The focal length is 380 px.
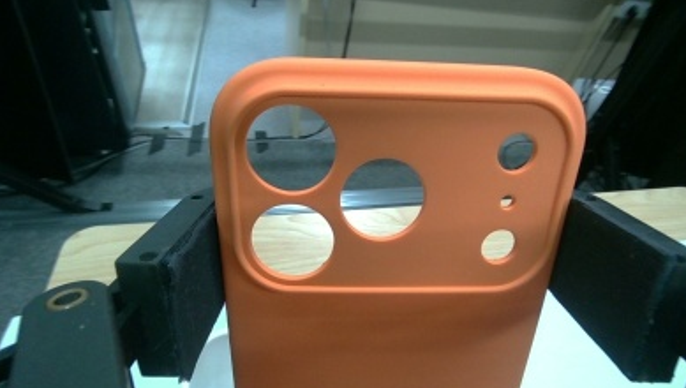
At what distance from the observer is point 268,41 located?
2.235 metres

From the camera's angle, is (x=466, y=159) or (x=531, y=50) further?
(x=531, y=50)

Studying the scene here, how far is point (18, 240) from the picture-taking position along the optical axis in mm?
1051

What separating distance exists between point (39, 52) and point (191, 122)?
0.566m

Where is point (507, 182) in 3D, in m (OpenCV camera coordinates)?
(0.035, -0.002, 0.081)

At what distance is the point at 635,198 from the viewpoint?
522mm

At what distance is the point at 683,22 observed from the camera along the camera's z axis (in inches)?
41.93

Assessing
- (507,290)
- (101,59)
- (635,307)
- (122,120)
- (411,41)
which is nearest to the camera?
(635,307)

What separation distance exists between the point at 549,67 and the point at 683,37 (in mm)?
533

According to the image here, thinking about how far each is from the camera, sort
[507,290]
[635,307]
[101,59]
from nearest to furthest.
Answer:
[635,307]
[507,290]
[101,59]

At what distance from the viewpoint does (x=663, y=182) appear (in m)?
1.260

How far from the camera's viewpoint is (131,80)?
4.812 feet

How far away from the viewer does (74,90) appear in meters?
1.144

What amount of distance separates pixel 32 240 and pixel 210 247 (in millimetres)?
1291

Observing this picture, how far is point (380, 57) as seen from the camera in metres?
1.454

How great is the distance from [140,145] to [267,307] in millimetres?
1533

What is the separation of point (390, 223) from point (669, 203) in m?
0.410

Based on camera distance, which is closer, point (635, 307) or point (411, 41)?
point (635, 307)

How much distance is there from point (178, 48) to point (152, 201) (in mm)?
1158

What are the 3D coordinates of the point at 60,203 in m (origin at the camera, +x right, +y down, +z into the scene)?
(-0.824, 0.029, 1.116)

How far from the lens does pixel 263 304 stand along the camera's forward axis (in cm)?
8.6

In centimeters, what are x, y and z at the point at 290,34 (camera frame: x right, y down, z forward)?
(-19.7, -59.5, 143.8)

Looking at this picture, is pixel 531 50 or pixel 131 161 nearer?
pixel 131 161
